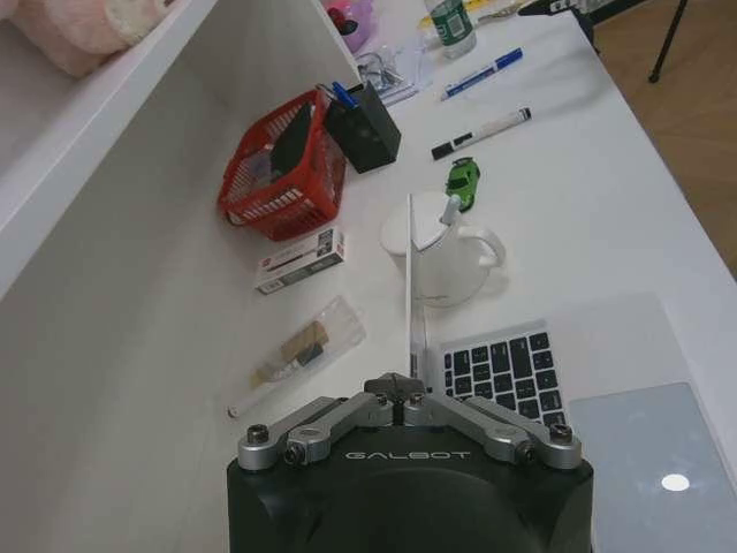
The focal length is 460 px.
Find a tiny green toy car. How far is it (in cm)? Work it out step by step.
Location: (464, 180)
Edge pixels: (447, 180), (477, 187)
Apparent span = sqrt((477 - 447)^2 + (187 - 180)^2) = 31 px
Actual span ≈ 3.9 cm
Distance = focal length * actual span / apparent span = 460 * 3.9 / 31 = 57.9 cm
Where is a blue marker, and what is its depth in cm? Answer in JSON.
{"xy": [483, 72], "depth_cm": 73.1}
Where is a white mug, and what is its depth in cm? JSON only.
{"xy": [449, 254], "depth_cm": 44.7}
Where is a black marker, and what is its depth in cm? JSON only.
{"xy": [483, 133], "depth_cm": 63.5}
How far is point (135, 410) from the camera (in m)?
0.51
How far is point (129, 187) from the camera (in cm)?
58.8
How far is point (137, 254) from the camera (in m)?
0.57
